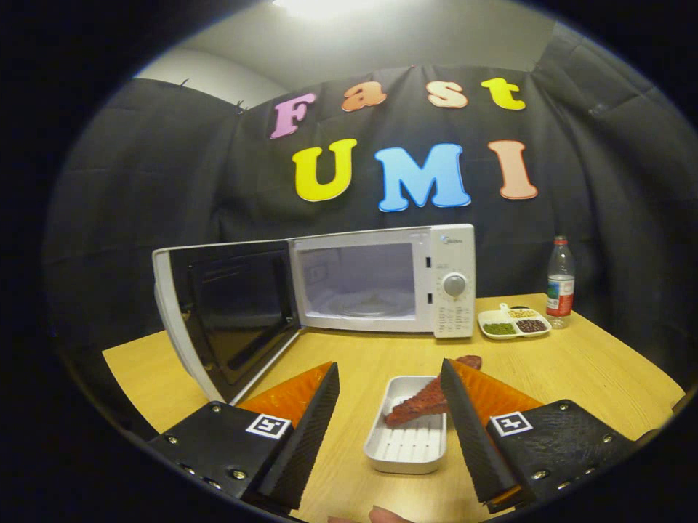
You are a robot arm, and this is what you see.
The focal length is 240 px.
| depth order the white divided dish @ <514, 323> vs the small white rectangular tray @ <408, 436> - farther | The white divided dish |
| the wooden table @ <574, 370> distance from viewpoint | 18.7 cm |
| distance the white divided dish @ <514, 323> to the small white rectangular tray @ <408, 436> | 33.9 cm |
